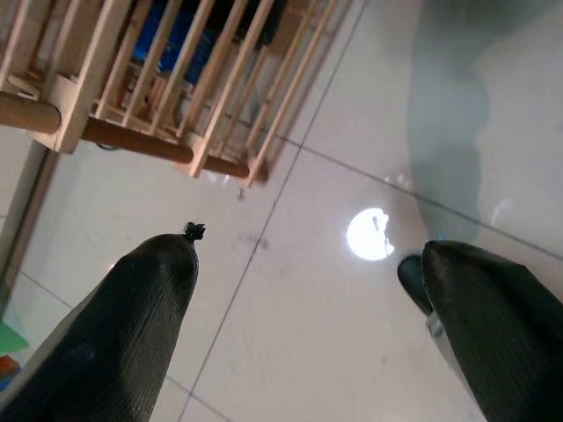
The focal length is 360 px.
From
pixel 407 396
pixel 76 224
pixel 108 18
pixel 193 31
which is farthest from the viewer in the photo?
pixel 76 224

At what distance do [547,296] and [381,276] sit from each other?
614mm

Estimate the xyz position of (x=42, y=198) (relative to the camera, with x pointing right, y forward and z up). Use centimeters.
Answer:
(-63.2, 93.1, 3.1)

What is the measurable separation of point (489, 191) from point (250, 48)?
0.45 metres

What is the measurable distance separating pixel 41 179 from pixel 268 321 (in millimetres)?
695

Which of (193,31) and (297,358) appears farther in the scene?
(297,358)

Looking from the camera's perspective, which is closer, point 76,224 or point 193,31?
point 193,31

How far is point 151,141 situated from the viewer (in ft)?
1.31

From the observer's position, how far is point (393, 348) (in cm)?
64.4

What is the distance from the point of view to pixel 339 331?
0.68 m

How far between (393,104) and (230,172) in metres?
0.32

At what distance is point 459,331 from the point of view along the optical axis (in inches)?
3.17

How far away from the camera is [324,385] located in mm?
685

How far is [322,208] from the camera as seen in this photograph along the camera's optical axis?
2.288 feet

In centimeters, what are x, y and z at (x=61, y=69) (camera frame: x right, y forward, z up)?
(-18.0, 28.6, 11.3)

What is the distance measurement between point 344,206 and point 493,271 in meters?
0.62

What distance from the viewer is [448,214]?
24.57 inches

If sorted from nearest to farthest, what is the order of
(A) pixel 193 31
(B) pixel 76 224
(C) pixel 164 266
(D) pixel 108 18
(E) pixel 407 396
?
(C) pixel 164 266 → (D) pixel 108 18 → (A) pixel 193 31 → (E) pixel 407 396 → (B) pixel 76 224

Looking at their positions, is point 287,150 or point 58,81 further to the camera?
point 287,150

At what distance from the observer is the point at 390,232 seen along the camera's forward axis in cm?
65.6

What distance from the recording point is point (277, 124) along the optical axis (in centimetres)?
66.2

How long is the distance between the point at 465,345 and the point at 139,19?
1.638 ft

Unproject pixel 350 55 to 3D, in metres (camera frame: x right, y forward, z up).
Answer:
(0.124, 0.672, 0.290)
